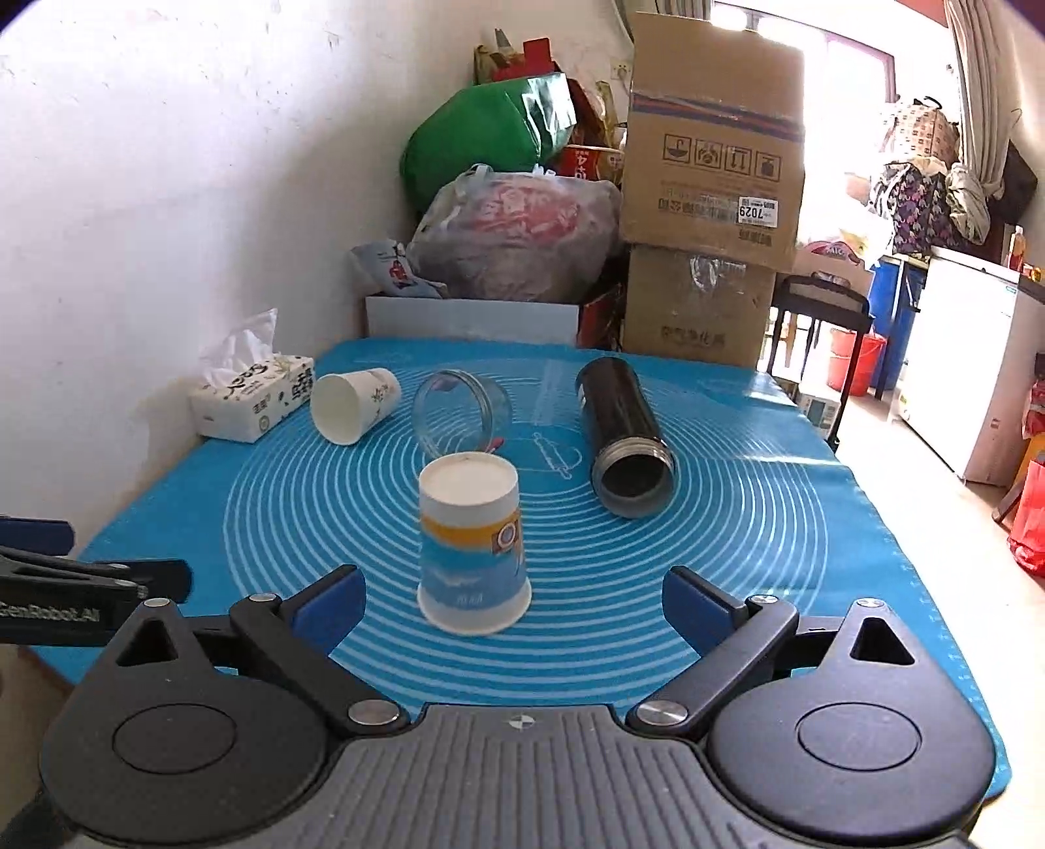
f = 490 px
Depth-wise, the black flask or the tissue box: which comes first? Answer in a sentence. Weighing the black flask against the tissue box for camera distance, the nearer is the black flask.
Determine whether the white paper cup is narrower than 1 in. no
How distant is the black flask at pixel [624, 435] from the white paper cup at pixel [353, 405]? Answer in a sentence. The distance from the white paper cup to the black flask is 9.7 in.
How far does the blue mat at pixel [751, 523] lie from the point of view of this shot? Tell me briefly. The blue mat is at a depth of 14.2 in.
